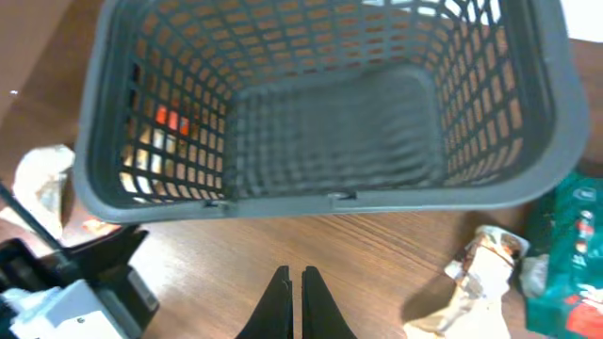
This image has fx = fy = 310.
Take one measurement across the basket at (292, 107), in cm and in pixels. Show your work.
Real size ≈ 44.1 cm
Edges: (82, 111), (587, 111)
Apparent size = 587 - 82 = 505 px
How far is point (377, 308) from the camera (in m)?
0.458
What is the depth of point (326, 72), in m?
0.543
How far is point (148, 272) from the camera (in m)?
0.565
